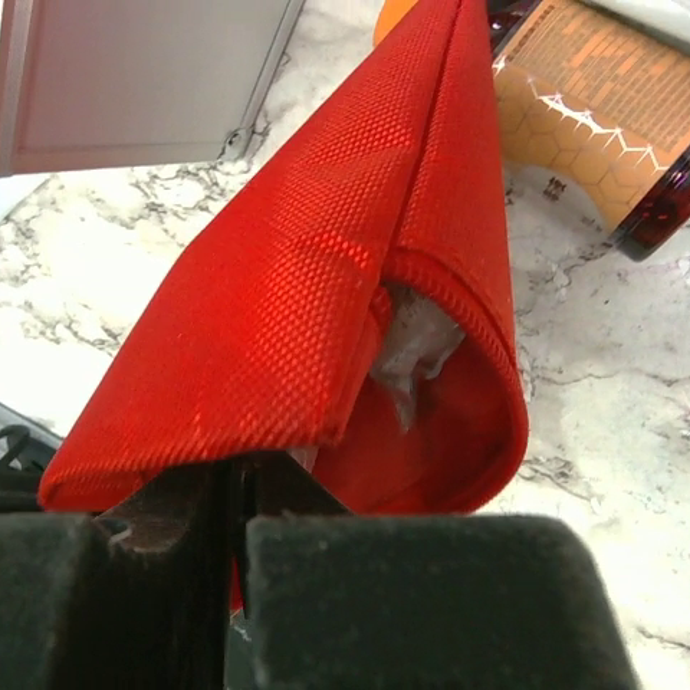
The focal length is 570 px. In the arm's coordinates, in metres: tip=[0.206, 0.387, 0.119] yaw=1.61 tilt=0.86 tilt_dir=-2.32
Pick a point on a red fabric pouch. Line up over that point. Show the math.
Red fabric pouch: pixel (252, 351)
Going straight down, the gripper lands at: (239, 417)
Error right in the image ≈ 0.034 m
Error up in the image ≈ 0.036 m
Image right, in the arm's axes = (cos(yaw), sin(yaw)) = (cos(1.61), sin(1.61)) = (-0.039, 0.999)
Image up, in the arm's axes = (-sin(yaw), cos(yaw)) = (-0.999, -0.039)
Move = error right × image right + error up × image up = 0.034 × (-0.039, 0.999) + 0.036 × (-0.999, -0.039) = (-0.037, 0.033) m
New position = tip + move = (0.206, 0.387) + (-0.037, 0.033) = (0.169, 0.420) m
Length of the move = √((-0.037)² + 0.033²) = 0.050 m
Lined up to begin with (within 0.02 m)? 0.050 ≥ 0.02, so no
